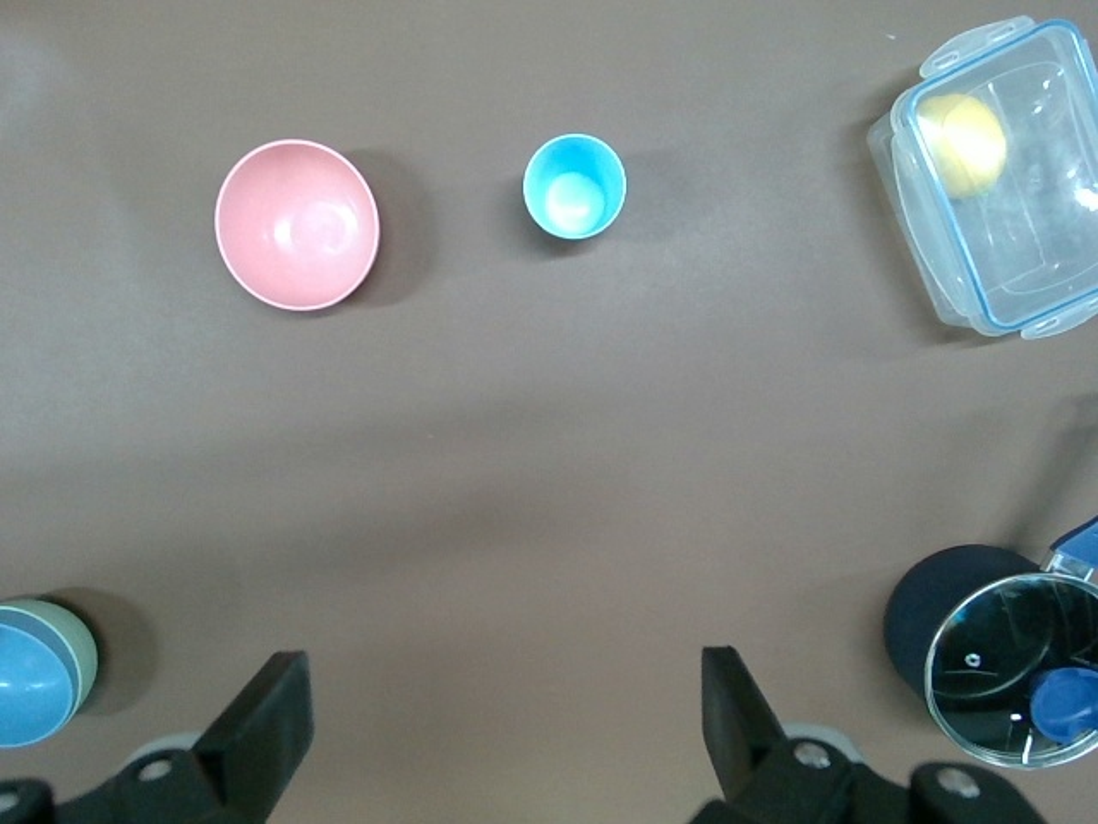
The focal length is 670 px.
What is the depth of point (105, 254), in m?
0.595
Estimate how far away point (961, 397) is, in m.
0.583
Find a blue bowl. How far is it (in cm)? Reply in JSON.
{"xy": [573, 181], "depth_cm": 55.9}
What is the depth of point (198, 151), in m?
0.576
